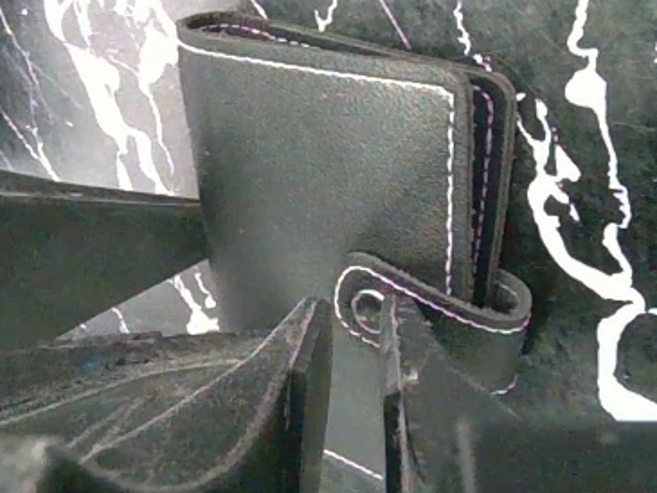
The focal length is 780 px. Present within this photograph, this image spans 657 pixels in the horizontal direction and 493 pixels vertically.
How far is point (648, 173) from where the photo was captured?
0.130 m

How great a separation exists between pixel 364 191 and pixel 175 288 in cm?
10.8

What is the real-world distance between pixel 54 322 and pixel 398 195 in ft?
0.343

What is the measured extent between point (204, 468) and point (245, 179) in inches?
4.32

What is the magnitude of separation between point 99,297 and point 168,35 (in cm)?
6.8

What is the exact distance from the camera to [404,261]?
0.152m

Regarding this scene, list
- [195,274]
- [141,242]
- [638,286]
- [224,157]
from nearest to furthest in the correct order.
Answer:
[638,286] < [224,157] < [141,242] < [195,274]

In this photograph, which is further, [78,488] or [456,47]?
[456,47]

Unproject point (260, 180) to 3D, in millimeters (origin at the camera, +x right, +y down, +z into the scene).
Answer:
(-14, -14, 171)

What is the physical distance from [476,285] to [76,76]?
0.445 ft

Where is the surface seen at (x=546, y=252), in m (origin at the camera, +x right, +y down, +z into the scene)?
(0.043, 0.001, 0.151)

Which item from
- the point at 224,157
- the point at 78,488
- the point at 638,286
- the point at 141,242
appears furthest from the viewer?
the point at 141,242

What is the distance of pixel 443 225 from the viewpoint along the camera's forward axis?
0.466ft

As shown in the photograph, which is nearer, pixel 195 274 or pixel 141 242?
pixel 141 242

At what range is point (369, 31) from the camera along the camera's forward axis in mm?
154

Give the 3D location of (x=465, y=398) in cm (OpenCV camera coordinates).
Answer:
(1.6, 1.8, 9.3)

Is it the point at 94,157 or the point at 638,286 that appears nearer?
the point at 638,286

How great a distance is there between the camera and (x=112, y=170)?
0.235 m

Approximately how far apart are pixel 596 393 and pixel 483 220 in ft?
0.149

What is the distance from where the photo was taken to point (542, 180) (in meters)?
0.144

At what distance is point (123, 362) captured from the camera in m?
0.146

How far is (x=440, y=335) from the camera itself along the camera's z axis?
0.491ft

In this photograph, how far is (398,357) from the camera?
10.9 cm
